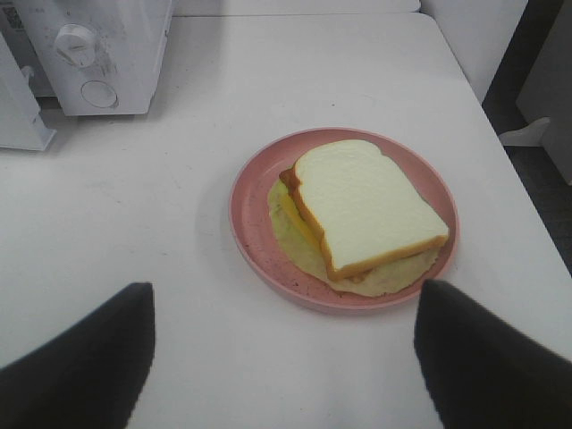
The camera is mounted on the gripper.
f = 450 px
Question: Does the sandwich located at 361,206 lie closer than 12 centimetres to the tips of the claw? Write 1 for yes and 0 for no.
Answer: 0

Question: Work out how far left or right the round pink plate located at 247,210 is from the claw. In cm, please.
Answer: left: 3

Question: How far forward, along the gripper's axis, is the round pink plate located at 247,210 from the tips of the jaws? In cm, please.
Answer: 30

